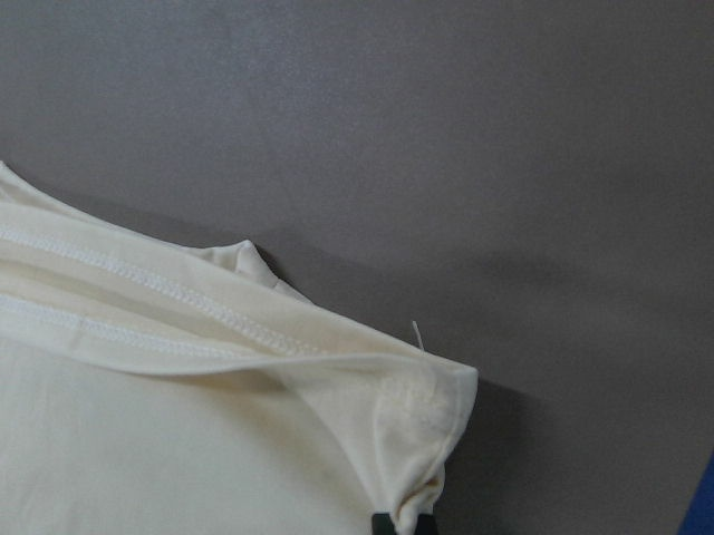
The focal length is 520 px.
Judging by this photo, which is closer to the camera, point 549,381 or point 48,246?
point 549,381

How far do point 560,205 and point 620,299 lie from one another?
3.5 cm

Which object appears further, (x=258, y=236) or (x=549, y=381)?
(x=258, y=236)

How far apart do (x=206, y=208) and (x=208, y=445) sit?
9.7 centimetres

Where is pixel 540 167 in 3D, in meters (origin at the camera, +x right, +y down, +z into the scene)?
(0.060, -0.032, 0.170)

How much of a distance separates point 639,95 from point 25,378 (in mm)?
290

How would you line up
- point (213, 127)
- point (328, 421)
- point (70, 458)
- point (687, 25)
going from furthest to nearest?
1. point (70, 458)
2. point (213, 127)
3. point (328, 421)
4. point (687, 25)

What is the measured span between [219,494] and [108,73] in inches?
7.50

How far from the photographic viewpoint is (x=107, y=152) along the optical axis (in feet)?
0.768

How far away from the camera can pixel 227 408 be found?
0.208 meters

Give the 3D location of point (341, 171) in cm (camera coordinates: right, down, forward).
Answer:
(-0.6, -3.6, 19.4)

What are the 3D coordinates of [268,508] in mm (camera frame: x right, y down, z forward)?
(-34, 93, 197)

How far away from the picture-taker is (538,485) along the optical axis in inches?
6.71

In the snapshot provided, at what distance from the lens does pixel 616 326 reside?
6.38 inches

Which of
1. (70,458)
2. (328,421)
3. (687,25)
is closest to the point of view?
(687,25)

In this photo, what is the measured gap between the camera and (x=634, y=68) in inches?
6.34

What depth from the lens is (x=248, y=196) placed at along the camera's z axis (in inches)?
8.17

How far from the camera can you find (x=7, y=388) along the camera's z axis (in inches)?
10.21

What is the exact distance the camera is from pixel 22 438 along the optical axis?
0.836 ft

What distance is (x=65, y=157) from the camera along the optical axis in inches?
9.60

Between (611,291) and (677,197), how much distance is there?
3.4cm

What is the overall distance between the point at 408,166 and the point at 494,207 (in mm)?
34

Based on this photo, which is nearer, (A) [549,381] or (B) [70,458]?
(A) [549,381]
